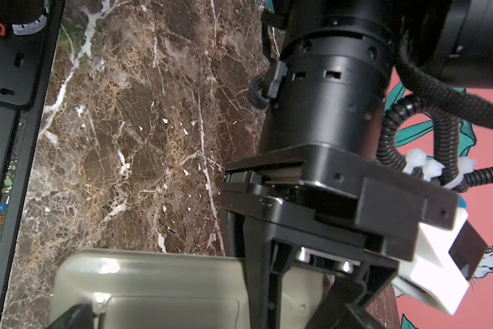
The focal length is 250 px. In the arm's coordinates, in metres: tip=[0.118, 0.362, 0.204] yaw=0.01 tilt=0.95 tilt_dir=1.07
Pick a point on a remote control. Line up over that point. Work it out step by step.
Remote control: at (170, 280)
Going straight down, the gripper lands at: (193, 314)
Gap right in the image: about -0.011 m
Gap up in the image: about 0.012 m
Image right, in the arm's axes = (cos(yaw), sin(yaw)) = (cos(0.01), sin(0.01)) = (1.000, 0.010)
Image up, in the arm's axes = (-sin(yaw), cos(yaw)) = (-0.010, 1.000)
Move = gap right * image right + gap up * image up = -0.011 * (1.000, 0.010) + 0.012 * (-0.010, 1.000) = (-0.011, 0.012) m
Goal = tip + move = (0.118, 0.362) + (-0.011, 0.012) = (0.107, 0.374) m
Distance to move = sqrt((-0.011)^2 + 0.012^2) = 0.016 m
Lined up before moving (within 0.02 m)? 0.016 < 0.02, so yes
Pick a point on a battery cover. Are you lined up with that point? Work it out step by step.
Battery cover: at (170, 327)
Going straight down, the gripper lands at: (193, 314)
Gap right in the image: about -0.008 m
Gap up in the image: about -0.005 m
Image right, in the arm's axes = (cos(yaw), sin(yaw)) = (cos(0.01), sin(0.01)) = (1.000, 0.010)
Image up, in the arm's axes = (-sin(yaw), cos(yaw)) = (-0.010, 1.000)
Move = gap right * image right + gap up * image up = -0.008 * (1.000, 0.010) + (-0.005) * (-0.010, 1.000) = (-0.008, -0.005) m
Goal = tip + move = (0.118, 0.362) + (-0.008, -0.005) = (0.110, 0.357) m
Distance to move = sqrt((-0.008)^2 + (-0.005)^2) = 0.009 m
Lined up (within 0.02 m)? 0.009 < 0.02, so yes
